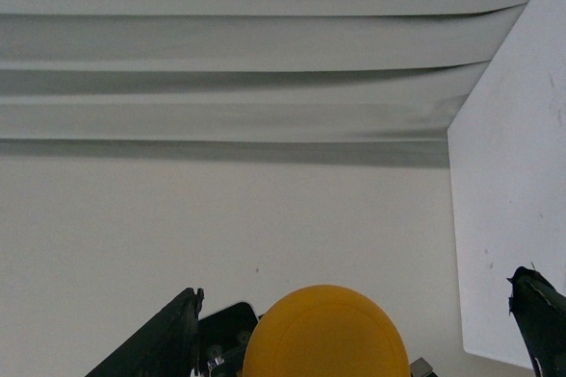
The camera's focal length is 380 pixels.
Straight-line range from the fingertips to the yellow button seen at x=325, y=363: 23mm.
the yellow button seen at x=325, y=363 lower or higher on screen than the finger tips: Lower.
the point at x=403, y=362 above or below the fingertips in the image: Below.
